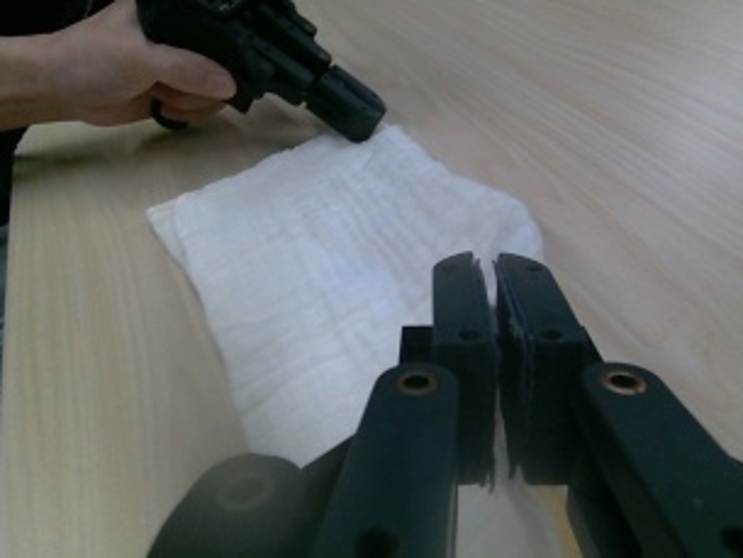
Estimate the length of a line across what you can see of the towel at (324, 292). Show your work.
True size ≈ 15.3 cm
Edge pixels: (214, 342), (521, 205)
Size in the image = √((521 - 214)² + (342 - 205)²) = 336 px
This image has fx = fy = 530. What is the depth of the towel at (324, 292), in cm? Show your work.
Depth = focal length × true size / size in the image = 530 × 15.3 / 336 = 24.1 cm
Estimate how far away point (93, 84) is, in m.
0.298
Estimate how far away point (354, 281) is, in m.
0.243
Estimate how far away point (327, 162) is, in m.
0.308
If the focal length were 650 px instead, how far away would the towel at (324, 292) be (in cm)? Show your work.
Depth = focal length × true size / size in the image = 650 × 15.3 / 336 = 29.6 cm
